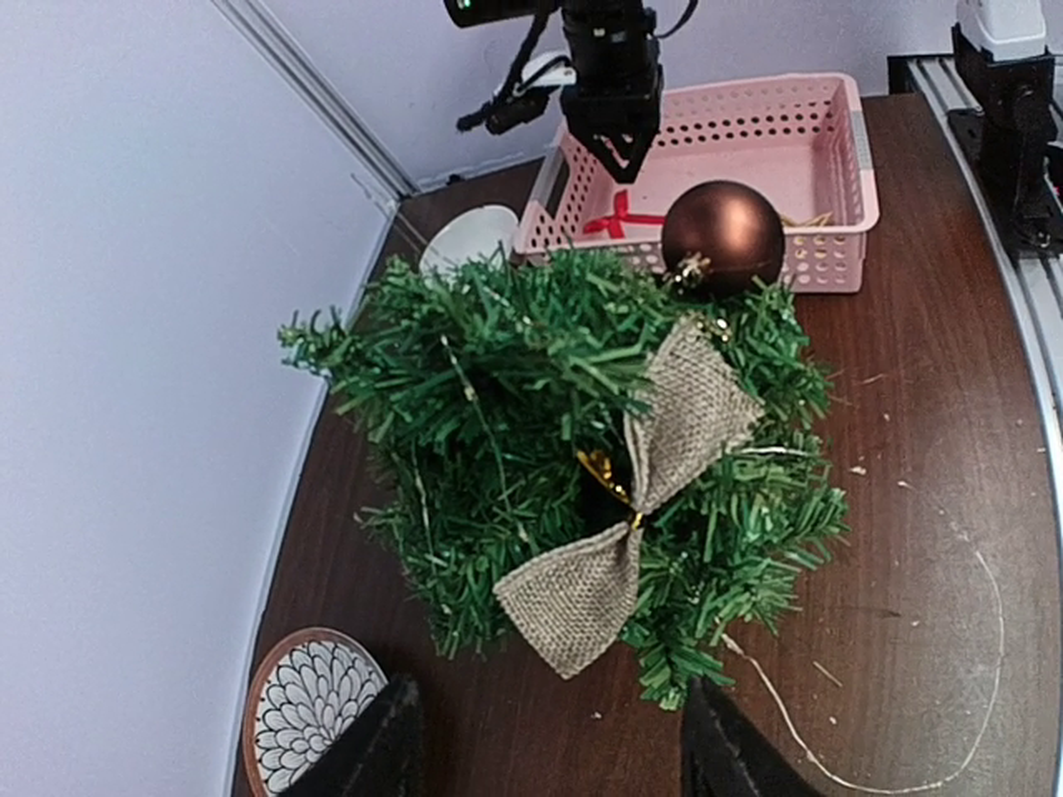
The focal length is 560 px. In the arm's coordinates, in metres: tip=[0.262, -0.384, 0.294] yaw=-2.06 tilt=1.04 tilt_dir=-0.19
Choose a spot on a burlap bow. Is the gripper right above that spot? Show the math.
Burlap bow: pixel (570, 598)
Spot straight below the gripper: (748, 703)
Error right in the picture ≈ -0.026 m
Error up in the picture ≈ 0.036 m
Picture right, in the arm's axes = (cos(yaw), sin(yaw)) = (cos(-2.06), sin(-2.06)) = (-0.470, -0.883)
Picture up, in the arm's axes = (-sin(yaw), cos(yaw)) = (0.883, -0.470)
Move = error right × picture right + error up × picture up = -0.026 × (-0.470, -0.883) + 0.036 × (0.883, -0.470) = (0.044, 0.006) m
Goal = tip + move = (0.262, -0.384) + (0.044, 0.006) = (0.306, -0.378) m
Length of the move = √(0.044² + 0.006²) = 0.044 m
Lined up (within 0.02 m)? 0.044 ≥ 0.02, so no
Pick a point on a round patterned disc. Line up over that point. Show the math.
Round patterned disc: pixel (319, 679)
Spot straight below the gripper: (748, 703)
Error right in the picture ≈ -0.366 m
Error up in the picture ≈ 0.018 m
Picture right, in the arm's axes = (cos(yaw), sin(yaw)) = (cos(-2.06), sin(-2.06)) = (-0.470, -0.883)
Picture up, in the arm's axes = (-sin(yaw), cos(yaw)) = (0.883, -0.470)
Move = error right × picture right + error up × picture up = -0.366 × (-0.470, -0.883) + 0.018 × (0.883, -0.470) = (0.188, 0.315) m
Goal = tip + move = (0.262, -0.384) + (0.188, 0.315) = (0.450, -0.069) m
Length of the move = √(0.188² + 0.315²) = 0.367 m
Lined up before moving (within 0.02 m)? 0.367 ≥ 0.02, so no
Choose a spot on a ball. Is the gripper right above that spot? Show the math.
Ball: pixel (721, 239)
Spot straight below the gripper: (748, 703)
Error right in the picture ≈ 0.044 m, ignoring height (the point only appears left of the landing spot because of the viewpoint)
Error up in the picture ≈ 0.145 m
Picture right, in the arm's axes = (cos(yaw), sin(yaw)) = (cos(-2.06), sin(-2.06)) = (-0.470, -0.883)
Picture up, in the arm's axes = (-sin(yaw), cos(yaw)) = (0.883, -0.470)
Move = error right × picture right + error up × picture up = 0.044 × (-0.470, -0.883) + 0.145 × (0.883, -0.470) = (0.107, -0.107) m
Goal = tip + move = (0.262, -0.384) + (0.107, -0.107) = (0.369, -0.491) m
Length of the move = √(0.107² + (-0.107)²) = 0.151 m
Lined up (within 0.02 m)? 0.151 ≥ 0.02, so no
